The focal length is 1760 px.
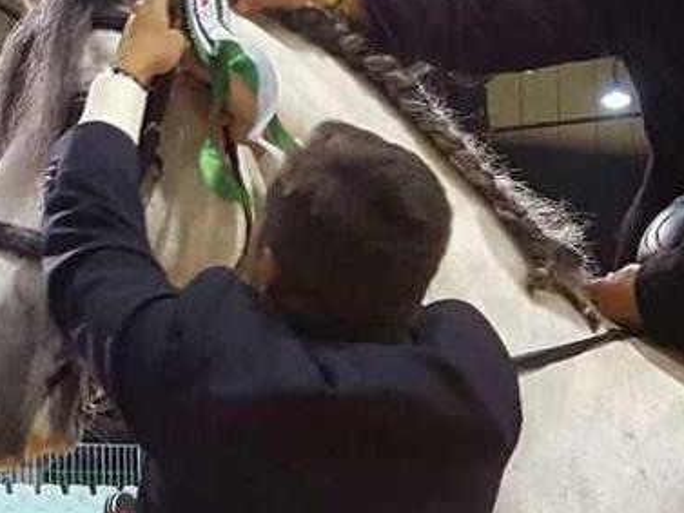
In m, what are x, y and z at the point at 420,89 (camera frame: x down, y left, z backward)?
(-0.21, -0.10, -2.19)

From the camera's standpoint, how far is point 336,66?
85.9 inches

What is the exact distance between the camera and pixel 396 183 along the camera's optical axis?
5.10ft

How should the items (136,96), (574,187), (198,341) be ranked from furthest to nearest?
(574,187)
(136,96)
(198,341)

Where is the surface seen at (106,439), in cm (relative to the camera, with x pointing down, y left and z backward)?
(26, 34, -258)

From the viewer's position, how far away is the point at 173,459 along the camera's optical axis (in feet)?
5.04

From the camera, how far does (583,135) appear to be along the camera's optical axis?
57.4ft

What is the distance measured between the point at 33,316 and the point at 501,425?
54 centimetres

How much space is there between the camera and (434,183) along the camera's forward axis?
1.62 metres

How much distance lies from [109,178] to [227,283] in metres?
0.20

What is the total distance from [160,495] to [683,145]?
3.05ft

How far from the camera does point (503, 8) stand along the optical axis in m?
2.30

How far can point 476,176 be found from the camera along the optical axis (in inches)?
84.5

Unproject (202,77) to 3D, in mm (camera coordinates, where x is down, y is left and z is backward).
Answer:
(-199, 155, -1966)

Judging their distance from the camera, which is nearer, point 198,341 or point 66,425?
point 198,341

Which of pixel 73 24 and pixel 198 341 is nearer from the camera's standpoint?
pixel 198 341

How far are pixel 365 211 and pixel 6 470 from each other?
62 cm

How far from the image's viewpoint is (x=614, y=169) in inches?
679

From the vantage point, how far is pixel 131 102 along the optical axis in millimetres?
1823

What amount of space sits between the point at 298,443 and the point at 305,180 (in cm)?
23

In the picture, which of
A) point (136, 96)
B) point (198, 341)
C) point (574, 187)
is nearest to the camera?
point (198, 341)

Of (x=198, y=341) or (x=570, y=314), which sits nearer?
(x=198, y=341)

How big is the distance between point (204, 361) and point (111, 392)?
11 cm
